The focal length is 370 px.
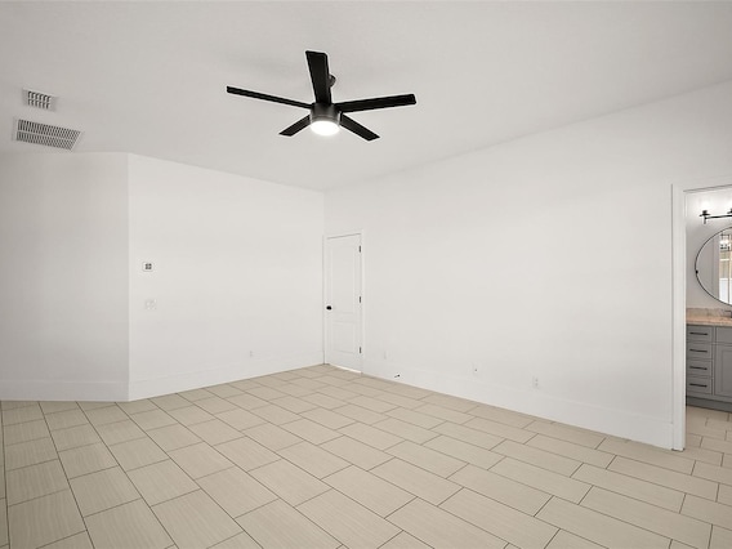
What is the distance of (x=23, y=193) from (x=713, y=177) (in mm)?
7092

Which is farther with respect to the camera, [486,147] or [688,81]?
[486,147]

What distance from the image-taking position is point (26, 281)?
4.59m

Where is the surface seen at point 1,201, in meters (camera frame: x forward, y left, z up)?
(4.57, 4.27, 0.86)

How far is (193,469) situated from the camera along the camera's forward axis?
2910 mm

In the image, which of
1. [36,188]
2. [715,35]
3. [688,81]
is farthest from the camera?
[36,188]

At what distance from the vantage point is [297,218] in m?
6.20

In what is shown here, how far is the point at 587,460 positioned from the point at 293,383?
3.66 meters

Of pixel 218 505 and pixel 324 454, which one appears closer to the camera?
pixel 218 505

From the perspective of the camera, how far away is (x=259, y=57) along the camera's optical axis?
2.60 meters

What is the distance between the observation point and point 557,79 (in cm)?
278

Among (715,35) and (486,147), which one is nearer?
(715,35)

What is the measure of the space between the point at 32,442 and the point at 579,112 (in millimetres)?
5762

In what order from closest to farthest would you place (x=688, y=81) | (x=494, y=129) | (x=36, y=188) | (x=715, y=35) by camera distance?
(x=715, y=35)
(x=688, y=81)
(x=494, y=129)
(x=36, y=188)

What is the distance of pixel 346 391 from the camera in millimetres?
4870

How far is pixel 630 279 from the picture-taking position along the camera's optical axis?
3.24 m

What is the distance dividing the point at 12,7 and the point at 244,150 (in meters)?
2.32

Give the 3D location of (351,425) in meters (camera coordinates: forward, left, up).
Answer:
(3.72, 0.14, -1.52)

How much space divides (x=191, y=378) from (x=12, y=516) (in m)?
2.62

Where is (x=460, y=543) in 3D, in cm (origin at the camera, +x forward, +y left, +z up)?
(203, -53, -149)

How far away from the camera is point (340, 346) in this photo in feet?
20.2

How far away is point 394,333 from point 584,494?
10.3ft

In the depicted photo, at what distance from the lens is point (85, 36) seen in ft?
7.97
